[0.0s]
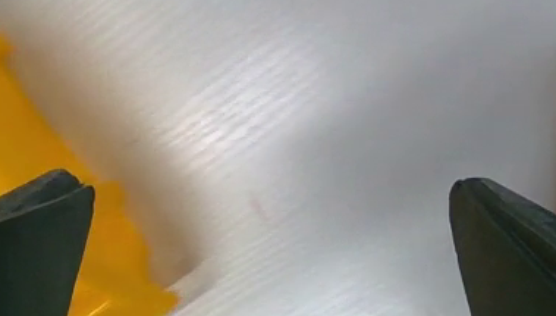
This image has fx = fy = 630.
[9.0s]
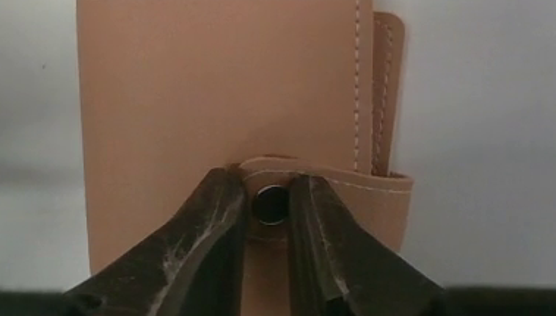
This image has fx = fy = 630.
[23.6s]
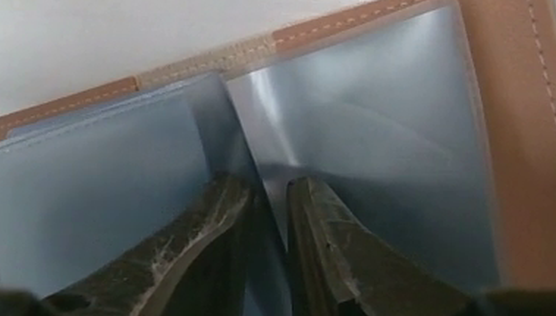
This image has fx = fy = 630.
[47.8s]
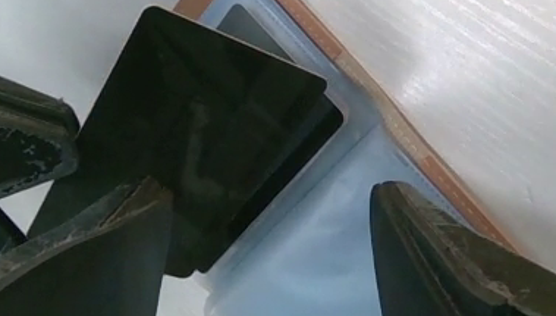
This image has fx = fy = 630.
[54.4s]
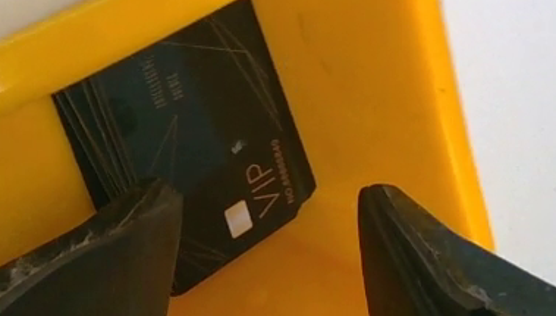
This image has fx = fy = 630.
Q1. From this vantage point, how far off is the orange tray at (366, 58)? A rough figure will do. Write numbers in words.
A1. Seventeen centimetres.

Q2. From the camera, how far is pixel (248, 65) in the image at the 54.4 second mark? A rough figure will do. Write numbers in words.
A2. Twenty centimetres.

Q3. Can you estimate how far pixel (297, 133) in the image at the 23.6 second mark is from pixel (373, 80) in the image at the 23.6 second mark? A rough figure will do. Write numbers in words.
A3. Two centimetres.

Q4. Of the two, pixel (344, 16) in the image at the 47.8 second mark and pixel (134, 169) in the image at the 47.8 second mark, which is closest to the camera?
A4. Pixel (134, 169) in the image at the 47.8 second mark.

